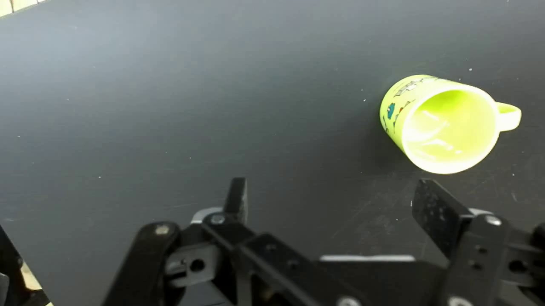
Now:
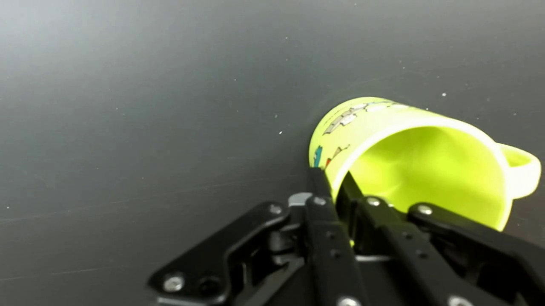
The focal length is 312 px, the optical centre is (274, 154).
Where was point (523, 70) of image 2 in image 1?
[523, 51]
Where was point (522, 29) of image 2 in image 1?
[521, 25]
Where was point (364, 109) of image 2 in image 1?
[421, 81]
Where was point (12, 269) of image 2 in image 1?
[189, 197]
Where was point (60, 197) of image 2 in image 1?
[224, 148]
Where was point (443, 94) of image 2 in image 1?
[470, 69]
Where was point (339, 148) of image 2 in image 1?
[412, 103]
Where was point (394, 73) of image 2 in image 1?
[438, 58]
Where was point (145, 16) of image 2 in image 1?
[283, 33]
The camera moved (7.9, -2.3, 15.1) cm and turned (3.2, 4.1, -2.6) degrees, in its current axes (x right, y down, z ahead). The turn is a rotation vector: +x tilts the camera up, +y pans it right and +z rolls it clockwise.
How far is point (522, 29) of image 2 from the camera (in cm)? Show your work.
Same point in image 1: (521, 25)
Lens distortion: small
With the camera's turn undone = (521, 25) rotated by (-3.2, -4.1, 2.6) degrees = (487, 61)
Shift in x = 487 − 522 = -35 px
Pixels from centre = 487 − 274 = 213 px
Depth = (focal length × move right − pixels from centre × move ahead) ÷ shift = (312 × 7.9 − 213 × 15.1) ÷ (-35) = (2464.8 − 3216.3) ÷ (-35) = -751.5 ÷ (-35) = 21.5 cm
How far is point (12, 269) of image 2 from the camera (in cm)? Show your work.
Same point in image 1: (189, 197)
Lens distortion: small
With the camera's turn undone = (189, 197) rotated by (-3.2, -4.1, 2.6) degrees = (161, 212)
Shift in x = 161 − 12 = 149 px
Pixels from centre = 161 − 274 = -113 px
Depth = (focal length × move right − pixels from centre × move ahead) ÷ shift = (312 × 7.9 − (-113) × 15.1) ÷ 149 = (2464.8 − (-1706.3)) ÷ 149 = 4171.1 ÷ 149 = 28.0 cm
